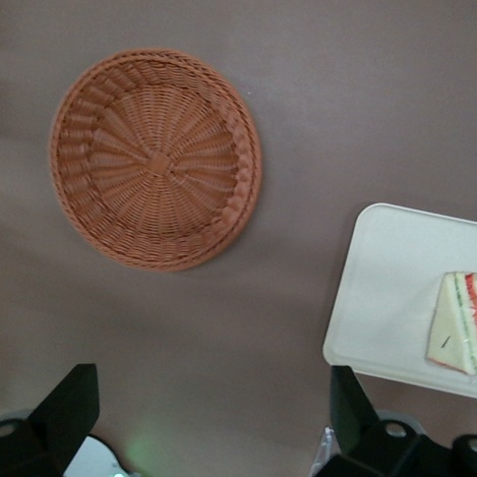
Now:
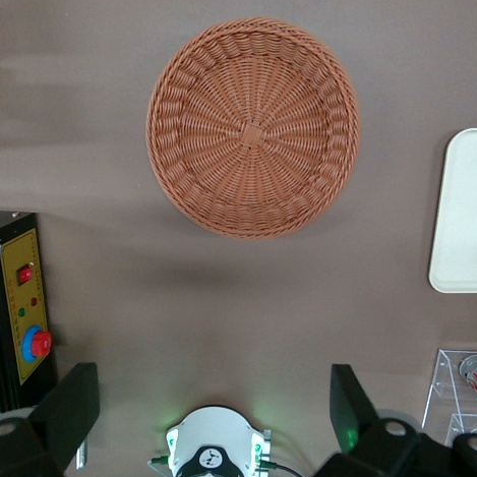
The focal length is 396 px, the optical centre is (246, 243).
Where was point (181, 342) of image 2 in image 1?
[62, 358]
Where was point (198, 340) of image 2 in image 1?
[80, 360]
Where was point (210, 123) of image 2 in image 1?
[119, 144]
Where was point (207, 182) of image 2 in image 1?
[110, 202]
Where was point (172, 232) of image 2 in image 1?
[70, 244]
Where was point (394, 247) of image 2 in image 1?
[291, 309]
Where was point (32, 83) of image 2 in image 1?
out of view
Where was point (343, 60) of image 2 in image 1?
[263, 109]
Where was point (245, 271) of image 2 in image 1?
[137, 299]
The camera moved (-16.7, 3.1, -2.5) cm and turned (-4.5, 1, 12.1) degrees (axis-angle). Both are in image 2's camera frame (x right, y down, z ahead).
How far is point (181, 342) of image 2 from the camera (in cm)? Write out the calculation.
Match in image 1: (62, 358)
Lens distortion: small
Without the rotation = (62, 358) rotated by (4.5, -1, -12.1) degrees = (83, 362)
Disparity in x = 83 - 181 = -98 px
Pixels from centre = 83 - 246 = -163 px
Depth = (focal length * move right - pixels from centre * move ahead) / disparity = (396 * (-16.7) - (-163) * (-2.5)) / (-98) = (-6613.2 - 407.5) / (-98) = -7020.7 / (-98) = 71.6 cm
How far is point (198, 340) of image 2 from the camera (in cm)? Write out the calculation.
Match in image 1: (80, 360)
Lens distortion: small
Without the rotation = (80, 360) rotated by (4.5, -1, -12.1) degrees = (100, 360)
Disparity in x = 100 - 198 = -98 px
Pixels from centre = 100 - 246 = -146 px
Depth = (focal length * move right - pixels from centre * move ahead) / disparity = (396 * (-16.7) - (-146) * (-2.5)) / (-98) = (-6613.2 - 365) / (-98) = -6978.2 / (-98) = 71.2 cm
